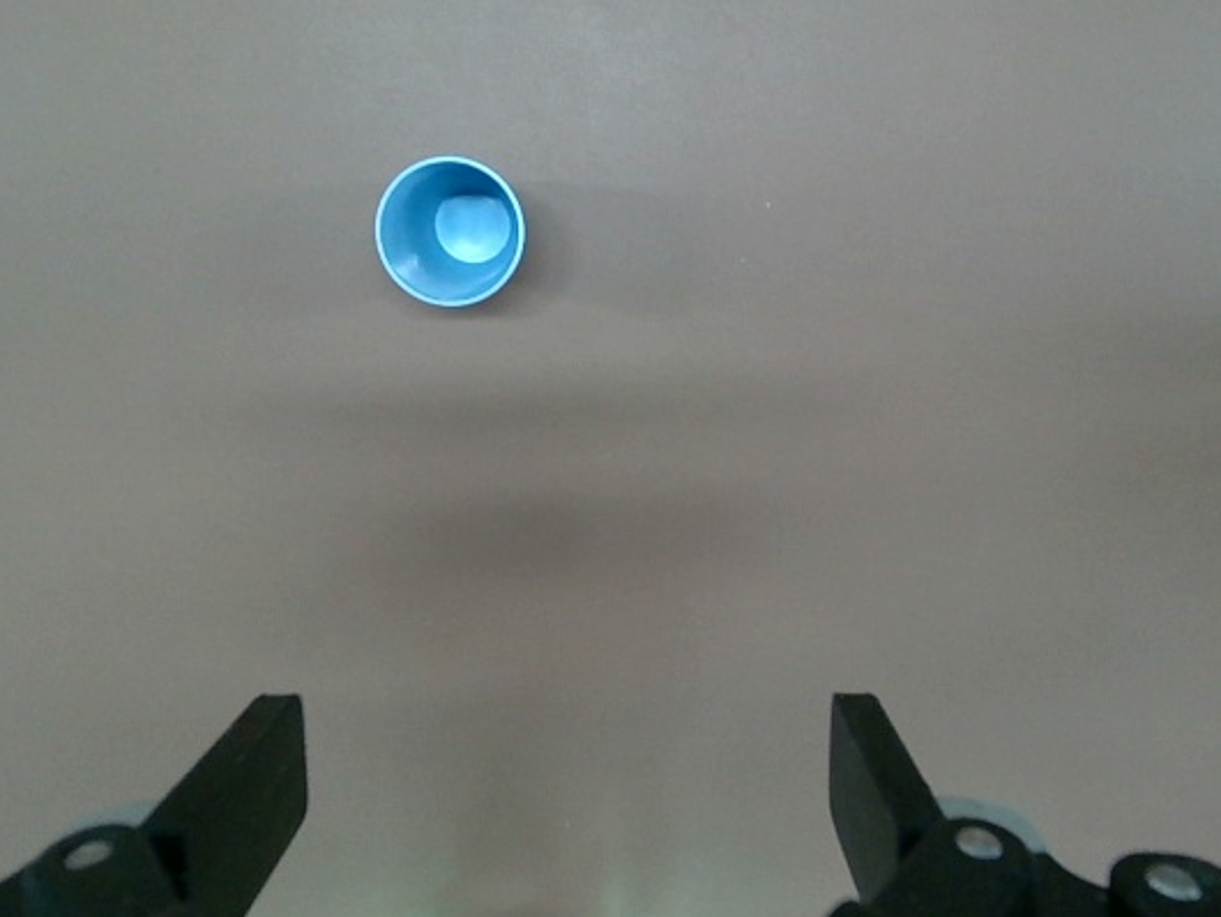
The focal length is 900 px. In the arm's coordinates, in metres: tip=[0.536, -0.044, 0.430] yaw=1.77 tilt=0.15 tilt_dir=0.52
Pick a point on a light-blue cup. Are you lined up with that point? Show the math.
Light-blue cup: pixel (448, 222)
Going straight down, the gripper lands at: (579, 321)
Offset right in the image ≈ -0.080 m
Offset up in the image ≈ 0.067 m
Image right, in the arm's axes = (cos(yaw), sin(yaw)) = (cos(1.77), sin(1.77)) = (-0.198, 0.980)
Image up, in the arm's axes = (-sin(yaw), cos(yaw)) = (-0.980, -0.198)
Move = offset right × image right + offset up × image up = -0.080 × (-0.198, 0.980) + 0.067 × (-0.980, -0.198) = (-0.050, -0.092) m
Target = tip + move = (0.536, -0.044) + (-0.050, -0.092) = (0.486, -0.136) m
Length of the move = √((-0.050)² + (-0.092)²) = 0.105 m
Lined up (within 0.02 m)? 0.105 ≥ 0.02, so no
